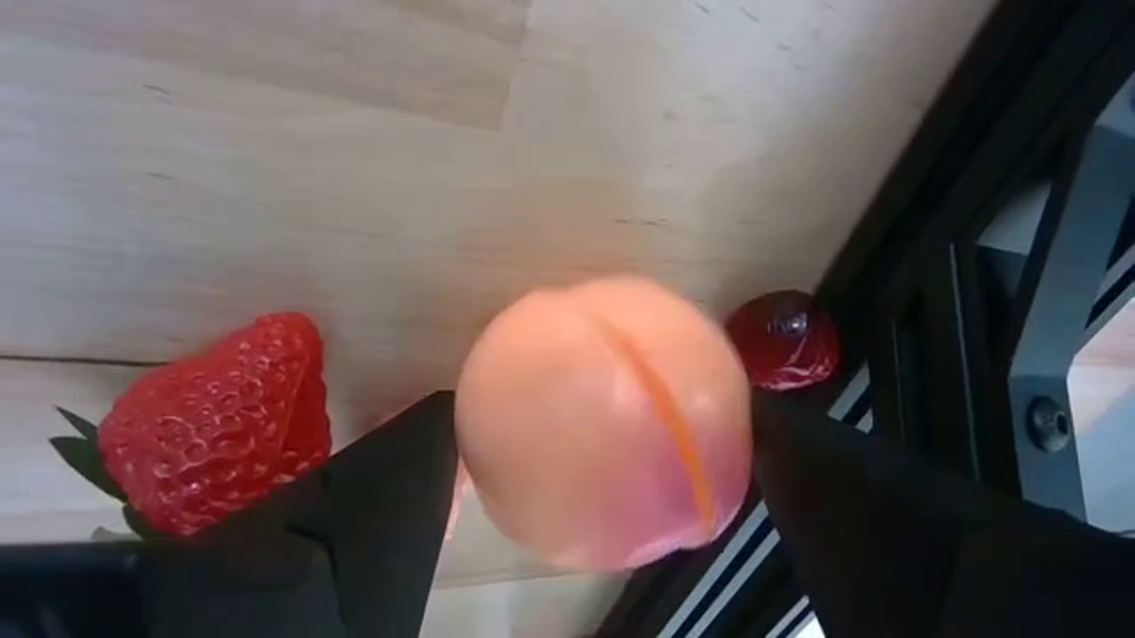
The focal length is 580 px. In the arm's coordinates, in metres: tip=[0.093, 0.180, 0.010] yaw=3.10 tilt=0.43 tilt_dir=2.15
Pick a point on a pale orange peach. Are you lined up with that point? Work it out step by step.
Pale orange peach: at (603, 420)
Spot straight below the gripper: (621, 414)
Error right in the image ≈ -0.008 m
Error up in the image ≈ 0.014 m
Image right, in the arm's axes = (cos(yaw), sin(yaw)) = (cos(3.10), sin(3.10)) = (-0.999, 0.042)
Image up, in the arm's axes = (-sin(yaw), cos(yaw)) = (-0.042, -0.999)
Move = error right × image right + error up × image up = -0.008 × (-0.999, 0.042) + 0.014 × (-0.042, -0.999) = (0.007, -0.014) m
Target = tip + move = (0.093, 0.180) + (0.007, -0.014) = (0.100, 0.166) m
Length of the move = √(0.007² + (-0.014)²) = 0.016 m
Lined up (within 0.02 m)? 0.016 < 0.02, so yes
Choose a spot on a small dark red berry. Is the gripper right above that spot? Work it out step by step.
Small dark red berry: at (779, 341)
Spot straight below the gripper: (621, 414)
Error right in the image ≈ 0.037 m
Error up in the image ≈ 0.004 m
Image right, in the arm's axes = (cos(yaw), sin(yaw)) = (cos(3.10), sin(3.10)) = (-0.999, 0.042)
Image up, in the arm's axes = (-sin(yaw), cos(yaw)) = (-0.042, -0.999)
Move = error right × image right + error up × image up = 0.037 × (-0.999, 0.042) + 0.004 × (-0.042, -0.999) = (-0.037, -0.002) m
Target = tip + move = (0.093, 0.180) + (-0.037, -0.002) = (0.056, 0.178) m
Length of the move = √((-0.037)² + (-0.002)²) = 0.037 m
Lined up (within 0.02 m)? 0.037 ≥ 0.02, so no
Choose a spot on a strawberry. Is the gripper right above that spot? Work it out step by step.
Strawberry: at (211, 422)
Spot straight below the gripper: (621, 414)
Error right in the image ≈ -0.065 m
Error up in the image ≈ 0.018 m
Image right, in the arm's axes = (cos(yaw), sin(yaw)) = (cos(3.10), sin(3.10)) = (-0.999, 0.042)
Image up, in the arm's axes = (-sin(yaw), cos(yaw)) = (-0.042, -0.999)
Move = error right × image right + error up × image up = -0.065 × (-0.999, 0.042) + 0.018 × (-0.042, -0.999) = (0.064, -0.021) m
Target = tip + move = (0.093, 0.180) + (0.064, -0.021) = (0.157, 0.159) m
Length of the move = √(0.064² + (-0.021)²) = 0.067 m
Lined up (within 0.02 m)? 0.067 ≥ 0.02, so no
